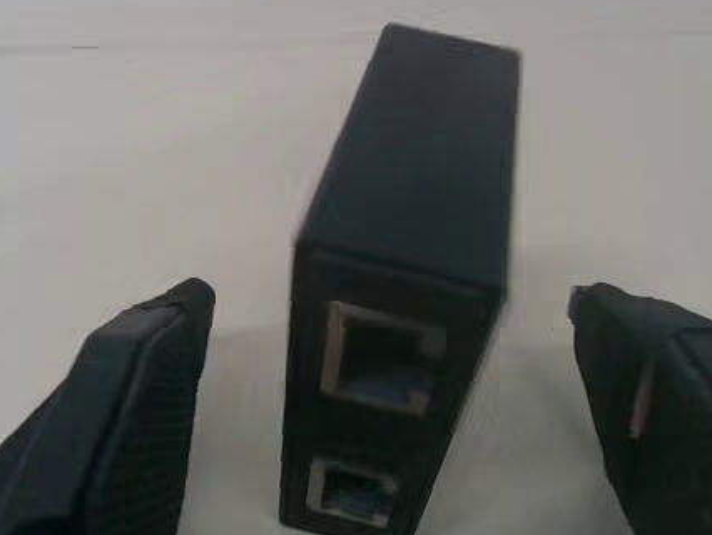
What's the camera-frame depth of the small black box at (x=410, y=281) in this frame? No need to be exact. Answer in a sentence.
Relative to the camera, the small black box at (x=410, y=281) sits at a depth of 6 centimeters.

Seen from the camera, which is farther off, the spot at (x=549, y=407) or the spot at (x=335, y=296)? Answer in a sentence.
Of the two, the spot at (x=549, y=407) and the spot at (x=335, y=296), the farther is the spot at (x=549, y=407).

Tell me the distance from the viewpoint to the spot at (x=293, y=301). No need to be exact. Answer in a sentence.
The spot at (x=293, y=301) lies at roughly 7 centimeters from the camera.

